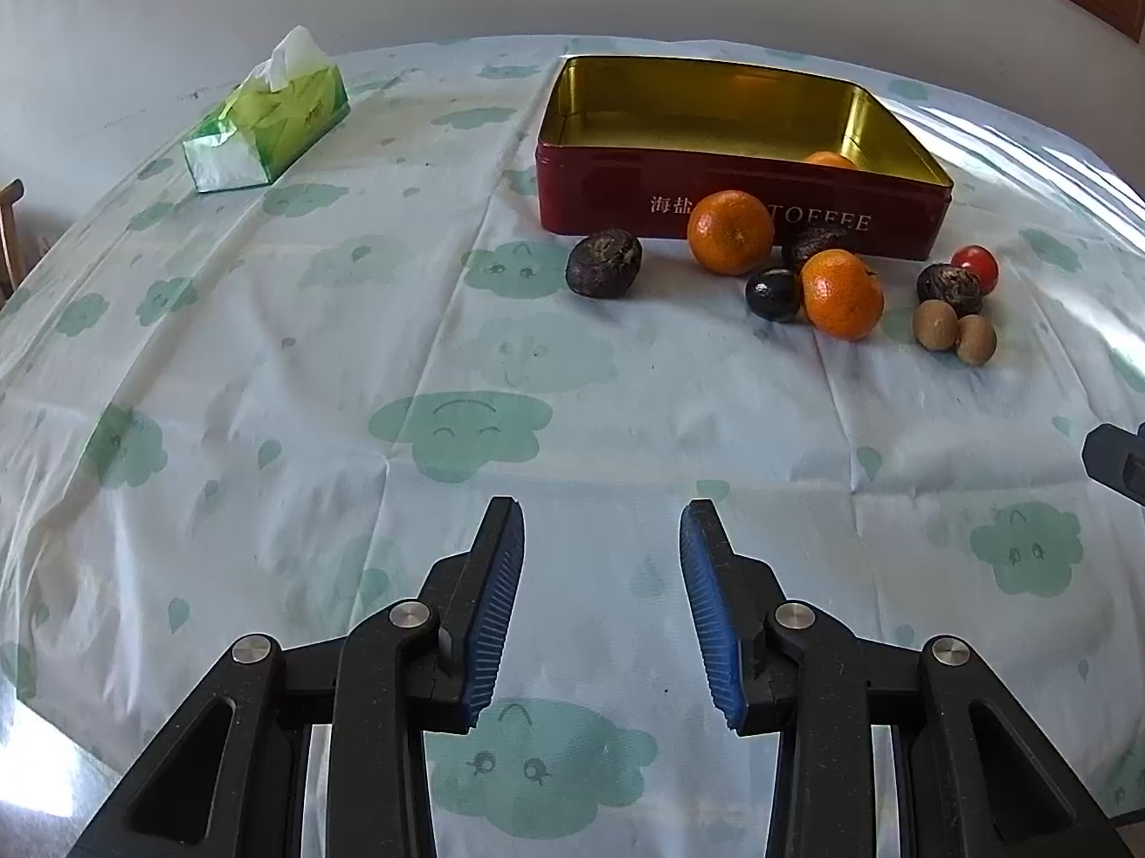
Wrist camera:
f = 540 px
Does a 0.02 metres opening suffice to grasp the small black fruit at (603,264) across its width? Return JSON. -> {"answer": false}
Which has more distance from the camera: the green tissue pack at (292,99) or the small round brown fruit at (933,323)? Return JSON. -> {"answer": "green tissue pack"}
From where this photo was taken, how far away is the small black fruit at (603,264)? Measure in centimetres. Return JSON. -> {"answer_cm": 23.2}
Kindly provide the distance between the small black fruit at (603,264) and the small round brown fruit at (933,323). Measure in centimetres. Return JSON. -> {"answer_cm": 15.6}
